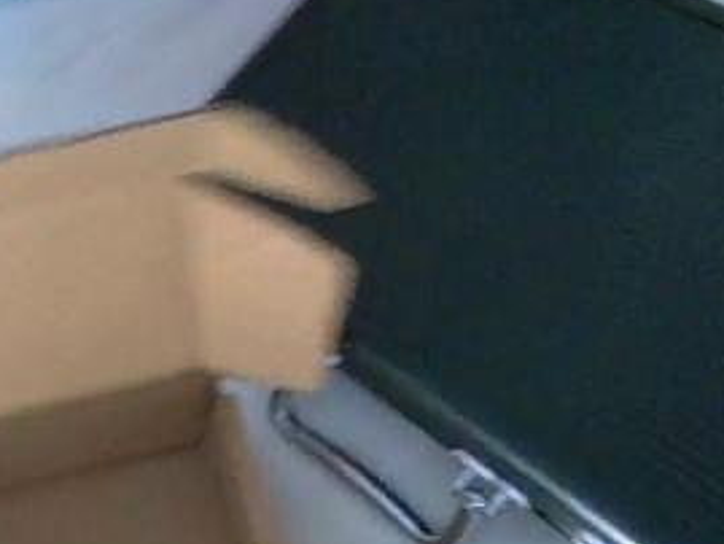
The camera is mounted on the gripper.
Question: From the camera, how far is pixel 410,222?
(A) 42.9 centimeters
(B) 15.0 centimeters
(C) 25.4 centimeters
(D) 8.8 centimeters
Answer: (A)

Question: camera to pixel 396,44 distance pls
(A) 21.3 centimeters
(B) 9.7 centimeters
(C) 4.5 centimeters
(D) 46.6 centimeters
Answer: (D)

Question: Depth ordering question: pixel 639,337 in front of pixel 305,6 relative to the camera?
(A) Yes
(B) No
Answer: (A)

Question: Between pixel 410,222 and pixel 219,537, how far is it?
(A) 9.5 centimeters
(B) 3.6 centimeters
(C) 15.4 centimeters
(D) 5.8 centimeters
Answer: (C)

Question: What's the difference between how far pixel 219,537 is and how far pixel 9,154 is from the camera?
(A) 18.7 centimeters
(B) 10.7 centimeters
(C) 6.1 centimeters
Answer: (A)

Question: What's the depth to pixel 423,270?
(A) 162.3 centimeters
(B) 42.0 centimeters
(C) 82.6 centimeters
(D) 318.9 centimeters
Answer: (B)

